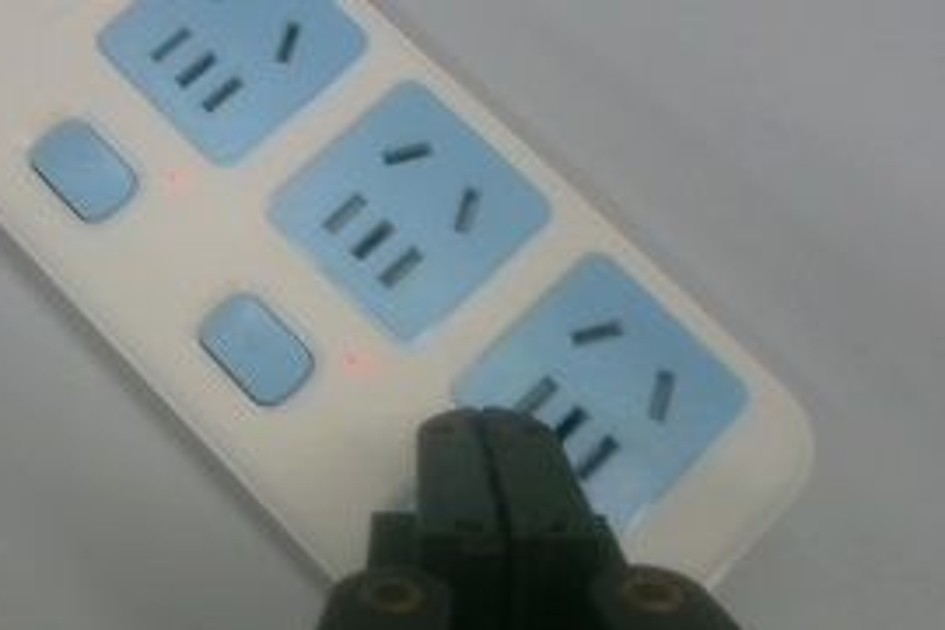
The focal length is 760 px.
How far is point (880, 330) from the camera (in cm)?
15.3
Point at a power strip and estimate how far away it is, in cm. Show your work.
Position in the image: (344, 271)
Edge pixels: (178, 411), (475, 99)
Size in the image = √((475 − 178)² + (411 − 99)²) = 431 px
Actual size ≈ 7.0 cm
Distance from the camera = focal length × actual size ÷ size in the image = 760 × 7.0 ÷ 431 = 12.3 cm
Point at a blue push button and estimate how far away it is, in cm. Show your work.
Position in the image: (82, 166)
Edge pixels: (58, 195), (108, 145)
Size in the image = √((108 − 58)² + (195 − 145)²) = 71 px
Actual size ≈ 1.1 cm
Distance from the camera = focal length × actual size ÷ size in the image = 760 × 1.1 ÷ 71 = 11.8 cm
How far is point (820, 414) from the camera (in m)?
0.15
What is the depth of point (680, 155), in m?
0.16
